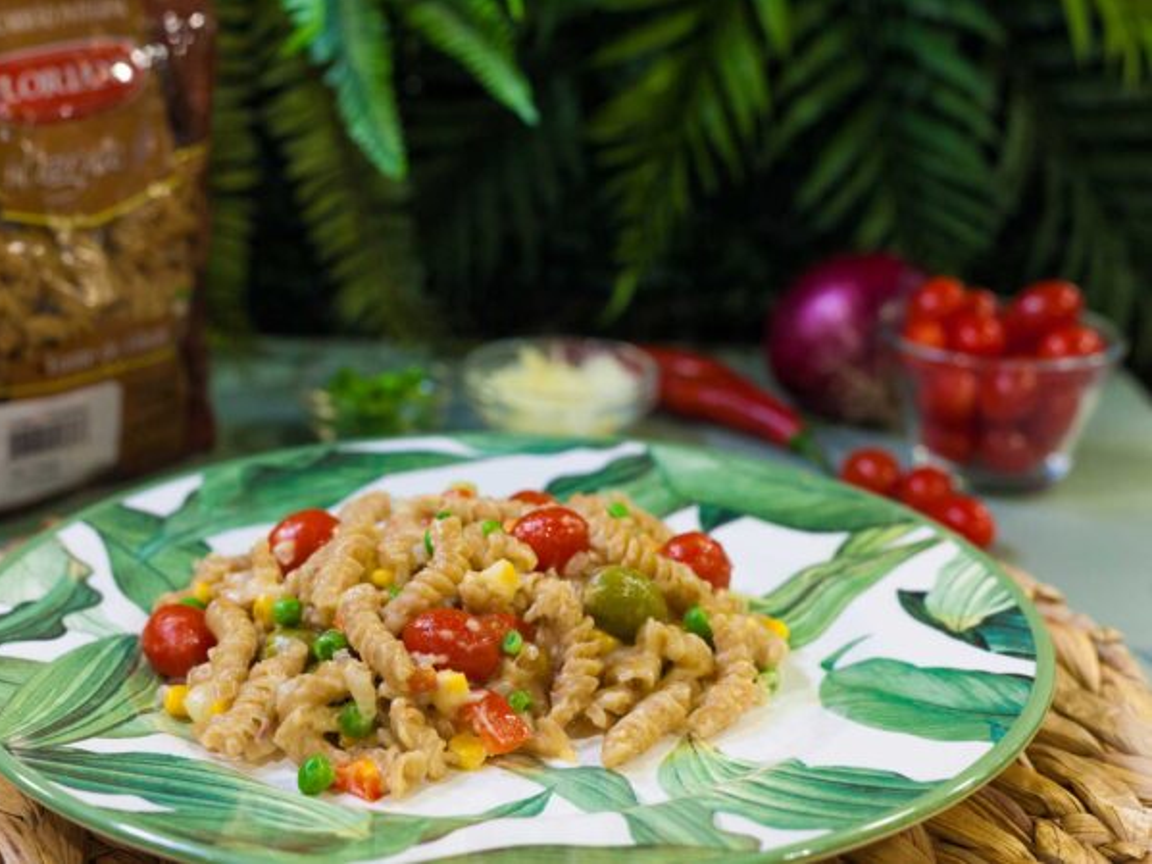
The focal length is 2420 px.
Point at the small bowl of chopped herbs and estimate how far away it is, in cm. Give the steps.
Location: (377, 397)
Endpoints: (306, 406), (449, 389)
Size in pixels = sqrt((449 - 306)^2 + (406 - 389)^2) = 144 px
Physical size: about 5.8 cm
Distance from the camera = focal length * physical size / size in pixels = 2420 * 5.8 / 144 = 97.5 cm
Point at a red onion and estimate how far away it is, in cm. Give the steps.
Location: (839, 335)
Endpoints: (822, 414), (854, 254)
Size in pixels = sqrt((854 - 822)^2 + (414 - 254)^2) = 163 px
Physical size: about 6.9 cm
Distance from the camera = focal length * physical size / size in pixels = 2420 * 6.9 / 163 = 102.4 cm
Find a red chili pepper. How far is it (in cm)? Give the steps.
Location: (727, 401)
Endpoints: (645, 349), (826, 464)
Size in pixels = sqrt((826 - 645)^2 + (464 - 349)^2) = 214 px
Physical size: about 9.1 cm
Distance from the camera = focal length * physical size / size in pixels = 2420 * 9.1 / 214 = 102.9 cm
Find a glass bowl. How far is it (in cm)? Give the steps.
Location: (1001, 408)
Endpoints: (904, 406), (1093, 408)
Size in pixels = sqrt((1093 - 904)^2 + (408 - 406)^2) = 189 px
Physical size: about 7.4 cm
Distance from the camera = focal length * physical size / size in pixels = 2420 * 7.4 / 189 = 94.8 cm
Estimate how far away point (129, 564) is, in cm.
81.0
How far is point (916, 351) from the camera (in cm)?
95.7
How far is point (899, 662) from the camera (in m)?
0.76
